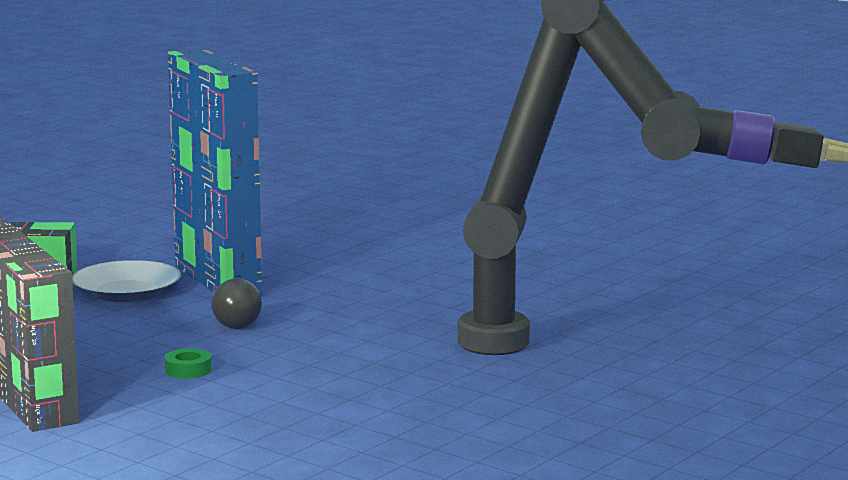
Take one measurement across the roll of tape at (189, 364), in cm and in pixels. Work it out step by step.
Real size ≈ 5.6 cm
Edges: (165, 364), (211, 364)
Apparent size = 211 − 165 = 46 px
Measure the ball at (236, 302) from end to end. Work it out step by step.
Real size ≈ 6.4 cm
Edges: (219, 321), (253, 286)
Apparent size = √((253 − 219)² + (321 − 286)²) = 49 px
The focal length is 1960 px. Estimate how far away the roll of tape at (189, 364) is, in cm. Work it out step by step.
Depth = focal length × real size / apparent size = 1960 × 5.6 / 46 = 238.6 cm
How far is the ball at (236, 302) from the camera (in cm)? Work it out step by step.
Depth = focal length × real size / apparent size = 1960 × 6.4 / 49 = 256.0 cm
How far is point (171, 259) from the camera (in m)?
2.902
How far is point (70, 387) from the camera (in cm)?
226.0
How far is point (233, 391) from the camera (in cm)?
237.8
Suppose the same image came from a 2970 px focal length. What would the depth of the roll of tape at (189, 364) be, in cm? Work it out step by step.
Depth = focal length × real size / apparent size = 2970 × 5.6 / 46 = 361.6 cm
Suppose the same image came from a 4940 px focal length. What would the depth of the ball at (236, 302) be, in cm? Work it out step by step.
Depth = focal length × real size / apparent size = 4940 × 6.4 / 49 = 645.2 cm
